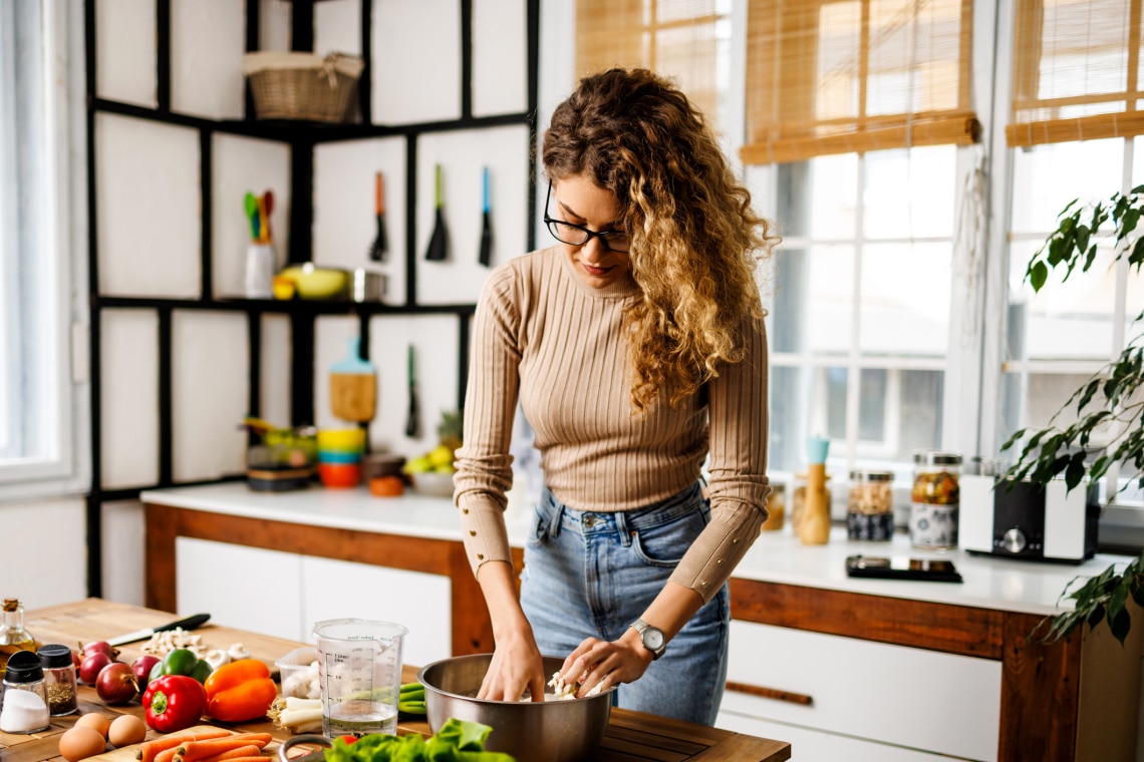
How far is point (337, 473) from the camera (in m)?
3.67
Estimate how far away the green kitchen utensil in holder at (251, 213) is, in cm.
370.7
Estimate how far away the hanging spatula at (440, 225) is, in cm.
362.5
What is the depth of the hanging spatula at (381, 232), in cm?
376.4
